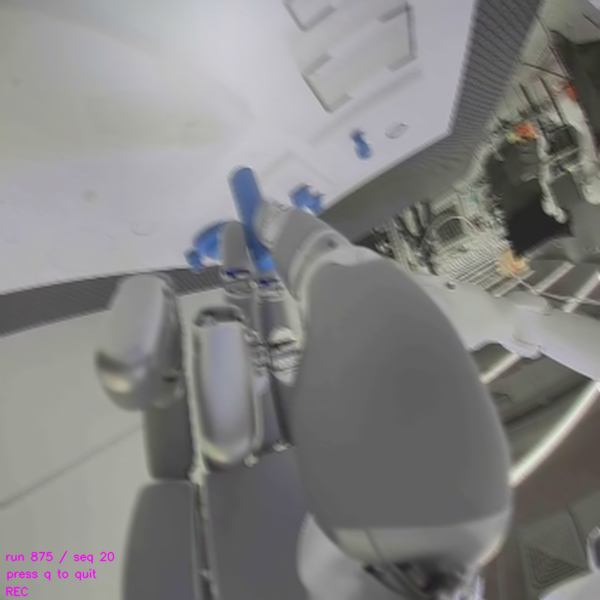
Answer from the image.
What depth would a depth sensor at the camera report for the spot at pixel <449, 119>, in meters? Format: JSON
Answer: {"estimate_m": 0.222}
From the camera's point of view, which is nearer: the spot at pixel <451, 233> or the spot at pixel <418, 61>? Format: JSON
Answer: {"estimate": "spot at pixel <418, 61>"}
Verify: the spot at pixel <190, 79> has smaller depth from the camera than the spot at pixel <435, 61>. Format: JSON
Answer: {"estimate": true}
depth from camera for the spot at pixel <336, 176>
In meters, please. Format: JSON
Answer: {"estimate_m": 0.270}
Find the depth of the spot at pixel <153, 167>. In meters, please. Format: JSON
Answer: {"estimate_m": 0.135}
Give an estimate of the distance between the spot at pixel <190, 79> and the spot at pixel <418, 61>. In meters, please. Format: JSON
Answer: {"estimate_m": 0.158}
